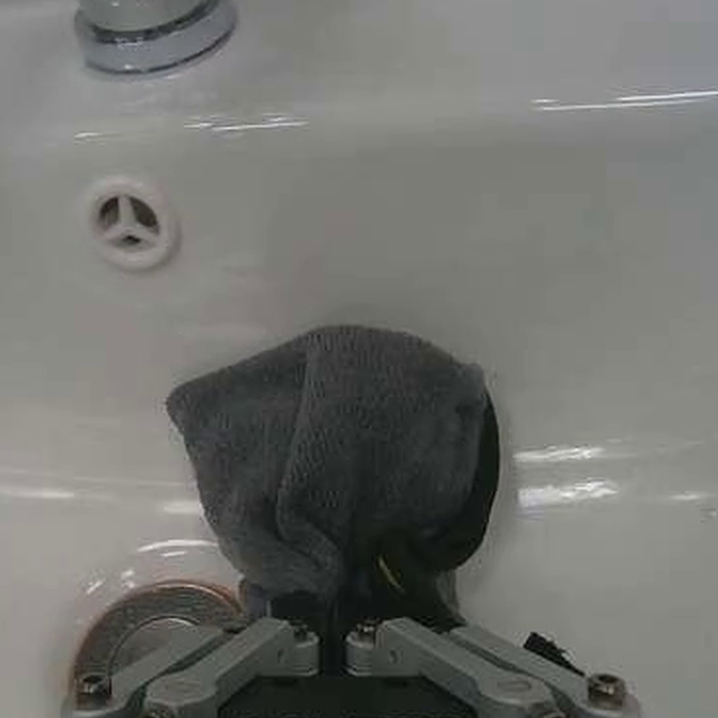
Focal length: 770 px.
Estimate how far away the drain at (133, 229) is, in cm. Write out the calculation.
Physical size ≈ 2.6 cm
Edges: (120, 176), (143, 268)
Size in pixels = √((143 - 120)² + (268 - 176)²) = 95 px
Distance = focal length × physical size / size in pixels = 770 × 2.6 / 95 = 21.1 cm
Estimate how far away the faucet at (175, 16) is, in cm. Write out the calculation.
Physical size ≈ 4.8 cm
Edges: (75, 16), (235, 16)
Size in pixels = 235 - 75 = 160 px
Distance = focal length × physical size / size in pixels = 770 × 4.8 / 160 = 23.1 cm
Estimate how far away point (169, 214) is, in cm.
21.1
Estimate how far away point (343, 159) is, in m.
0.197
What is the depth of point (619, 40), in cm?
19.5
